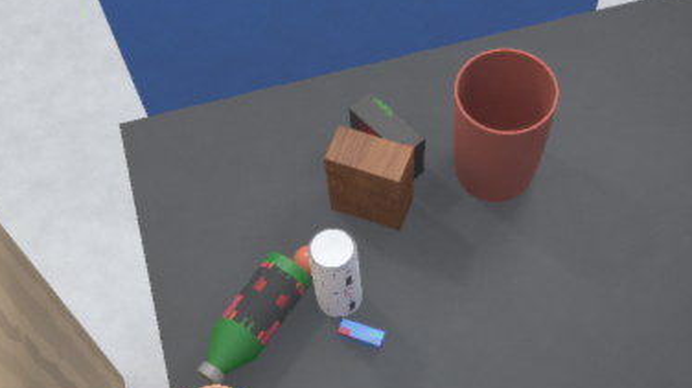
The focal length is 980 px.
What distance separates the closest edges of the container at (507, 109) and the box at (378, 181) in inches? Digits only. 2.2
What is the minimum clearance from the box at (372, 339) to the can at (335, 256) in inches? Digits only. 0.3
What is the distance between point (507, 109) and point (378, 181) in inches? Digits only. 8.3
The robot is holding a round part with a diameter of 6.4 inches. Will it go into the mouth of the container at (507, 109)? Nope.
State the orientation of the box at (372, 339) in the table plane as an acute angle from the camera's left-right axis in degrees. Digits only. 21
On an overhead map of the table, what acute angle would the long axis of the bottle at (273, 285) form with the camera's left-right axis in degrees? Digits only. 56
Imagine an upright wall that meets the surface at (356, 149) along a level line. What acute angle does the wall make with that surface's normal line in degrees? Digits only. 0
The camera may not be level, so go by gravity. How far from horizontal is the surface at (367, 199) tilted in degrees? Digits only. 90
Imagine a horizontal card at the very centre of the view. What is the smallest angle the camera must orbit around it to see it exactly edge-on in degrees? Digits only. 60
